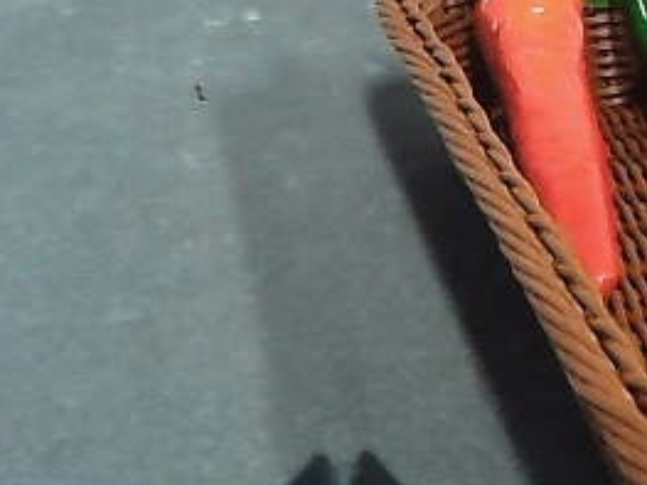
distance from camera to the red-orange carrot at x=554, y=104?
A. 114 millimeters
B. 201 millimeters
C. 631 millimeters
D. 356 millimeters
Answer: D
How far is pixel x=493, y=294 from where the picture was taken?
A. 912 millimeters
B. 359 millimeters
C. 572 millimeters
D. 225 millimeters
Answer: B
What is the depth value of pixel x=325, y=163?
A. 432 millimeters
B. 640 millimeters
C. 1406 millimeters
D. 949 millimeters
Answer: A
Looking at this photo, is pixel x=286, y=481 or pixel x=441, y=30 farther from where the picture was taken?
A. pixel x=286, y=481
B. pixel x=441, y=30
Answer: B
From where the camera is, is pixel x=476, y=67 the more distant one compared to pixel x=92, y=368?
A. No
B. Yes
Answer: B
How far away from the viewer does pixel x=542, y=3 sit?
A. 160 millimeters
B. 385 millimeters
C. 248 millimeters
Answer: B
